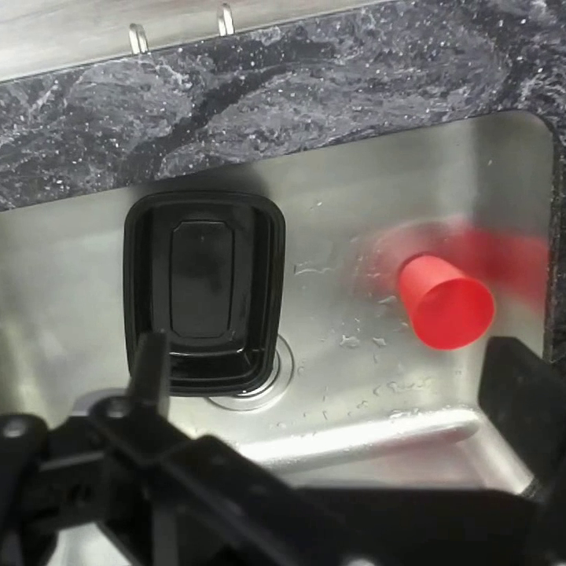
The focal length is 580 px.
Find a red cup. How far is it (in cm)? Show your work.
Pixel: (444, 302)
Edges: (420, 339), (460, 270)
Size in pixels = √((460 - 420)² + (339 - 270)²) = 80 px
Actual size ≈ 7.3 cm
Depth = focal length × actual size / size in pixels = 580 × 7.3 / 80 = 52.9 cm
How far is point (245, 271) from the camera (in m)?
0.602
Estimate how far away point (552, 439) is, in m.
0.129
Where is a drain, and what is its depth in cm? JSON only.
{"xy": [285, 378], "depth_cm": 66.4}
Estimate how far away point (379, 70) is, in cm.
39.2
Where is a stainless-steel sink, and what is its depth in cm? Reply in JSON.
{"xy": [50, 307], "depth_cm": 61.2}
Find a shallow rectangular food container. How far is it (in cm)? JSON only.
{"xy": [204, 275], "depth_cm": 60.4}
